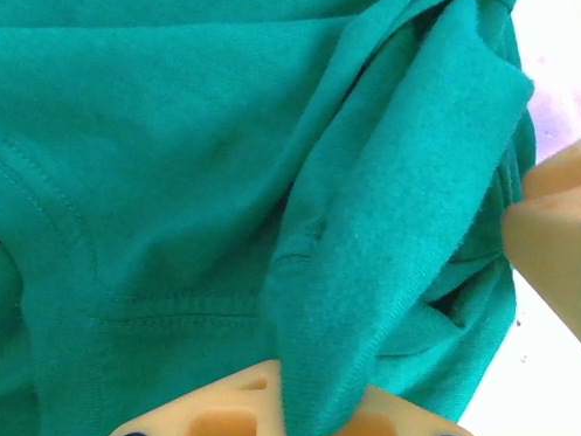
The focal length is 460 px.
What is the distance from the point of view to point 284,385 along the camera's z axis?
0.235ft

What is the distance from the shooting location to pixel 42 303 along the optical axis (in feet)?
0.434

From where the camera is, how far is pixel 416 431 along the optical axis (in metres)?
0.065

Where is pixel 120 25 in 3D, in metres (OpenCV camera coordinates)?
(-0.050, -0.057, 0.135)

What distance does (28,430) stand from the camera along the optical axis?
0.422ft

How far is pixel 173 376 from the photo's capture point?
130 mm

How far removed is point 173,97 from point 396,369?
0.340 ft

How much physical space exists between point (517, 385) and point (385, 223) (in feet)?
0.591

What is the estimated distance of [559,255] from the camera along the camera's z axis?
10.1cm

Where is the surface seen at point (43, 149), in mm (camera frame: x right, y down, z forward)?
(-73, -21, 136)

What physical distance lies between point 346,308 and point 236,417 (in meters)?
0.025

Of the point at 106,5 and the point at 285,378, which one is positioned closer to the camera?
the point at 285,378

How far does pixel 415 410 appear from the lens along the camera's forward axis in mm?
71

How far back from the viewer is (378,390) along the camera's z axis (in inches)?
3.05

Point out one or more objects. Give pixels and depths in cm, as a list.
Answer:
- shirt (389, 215): 7.7 cm

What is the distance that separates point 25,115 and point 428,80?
0.113 meters

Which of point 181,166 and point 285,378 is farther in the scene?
point 181,166
